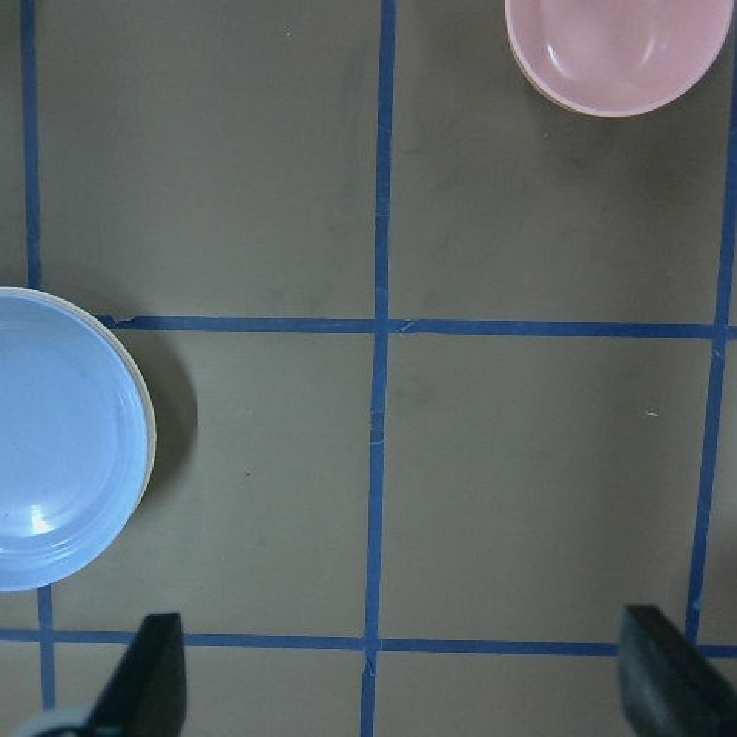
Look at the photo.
- how far do the fingers have to go forward to get to the pink plate seen at 605,57
- It's 0.338 m.
- How much lateral travel brings the tool tip in line with the pink plate seen at 605,57?
- It comes to 0.159 m to the right.
- Depth reading at the blue plate seen at 5,415?
- It's roughly 0.516 m from the lens.
